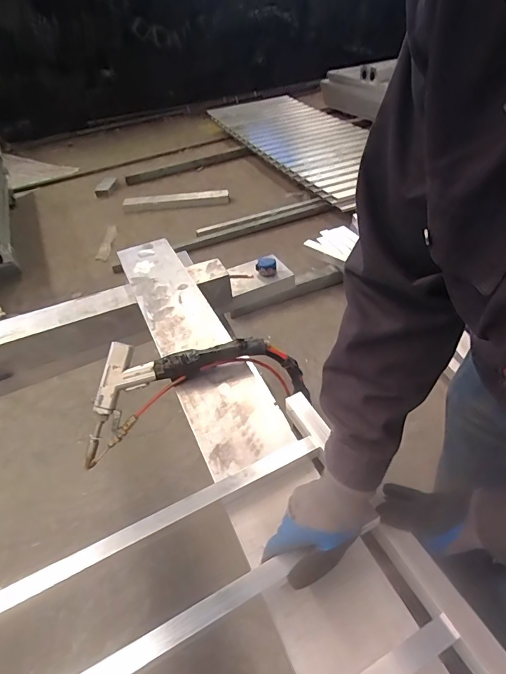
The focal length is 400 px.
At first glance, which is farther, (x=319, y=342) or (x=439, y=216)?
(x=319, y=342)

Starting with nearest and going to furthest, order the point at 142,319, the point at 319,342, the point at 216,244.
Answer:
the point at 142,319 < the point at 319,342 < the point at 216,244

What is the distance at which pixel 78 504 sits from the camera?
55.05 inches

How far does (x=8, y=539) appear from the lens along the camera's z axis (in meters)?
1.328

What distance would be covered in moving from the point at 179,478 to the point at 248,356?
0.865m

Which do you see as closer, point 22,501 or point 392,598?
point 392,598

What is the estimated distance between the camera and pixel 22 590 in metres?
0.496

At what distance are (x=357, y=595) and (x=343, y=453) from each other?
19.0 centimetres

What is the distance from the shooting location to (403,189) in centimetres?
35.9

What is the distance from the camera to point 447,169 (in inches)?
10.90

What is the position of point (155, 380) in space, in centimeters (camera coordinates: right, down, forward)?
(-18.7, 8.4, 76.3)

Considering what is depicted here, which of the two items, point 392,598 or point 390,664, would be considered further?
point 392,598

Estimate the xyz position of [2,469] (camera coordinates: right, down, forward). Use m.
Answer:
(-0.975, 0.514, 1.541)

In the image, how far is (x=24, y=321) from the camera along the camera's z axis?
1.045 metres

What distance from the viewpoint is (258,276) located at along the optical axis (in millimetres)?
1330

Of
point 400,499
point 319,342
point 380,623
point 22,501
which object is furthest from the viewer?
point 319,342

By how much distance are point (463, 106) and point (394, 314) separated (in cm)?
20.5

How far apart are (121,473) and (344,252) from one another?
6.063 feet

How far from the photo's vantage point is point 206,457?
2.161 ft

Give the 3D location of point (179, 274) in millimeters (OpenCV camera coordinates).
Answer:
(-202, -173, 1090)

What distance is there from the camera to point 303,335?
1.992m

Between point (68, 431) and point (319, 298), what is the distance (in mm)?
1450

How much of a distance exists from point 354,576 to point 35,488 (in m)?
1.386
